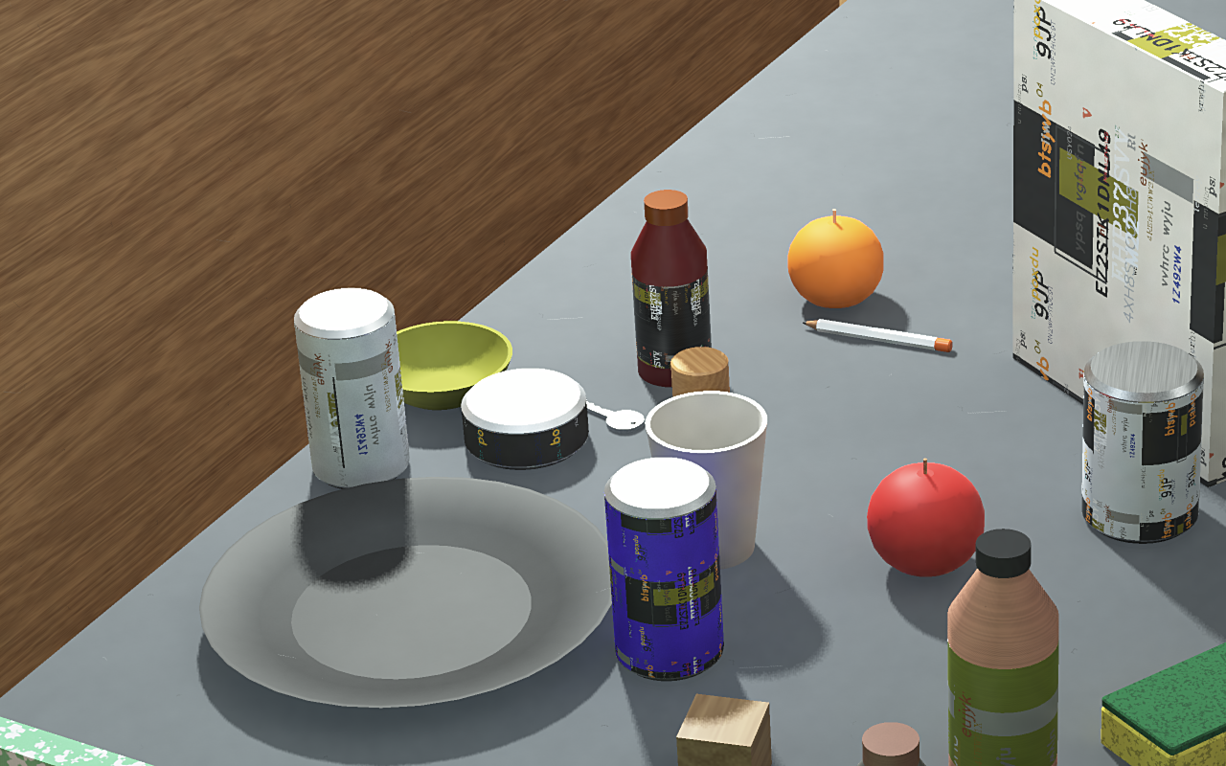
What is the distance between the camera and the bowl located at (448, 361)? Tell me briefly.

2.25 m, roughly.

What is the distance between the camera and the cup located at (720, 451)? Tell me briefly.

1.95 m, roughly.

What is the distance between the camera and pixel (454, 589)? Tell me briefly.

2.00 m, roughly.

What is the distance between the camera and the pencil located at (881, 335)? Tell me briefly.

2.25 m, roughly.

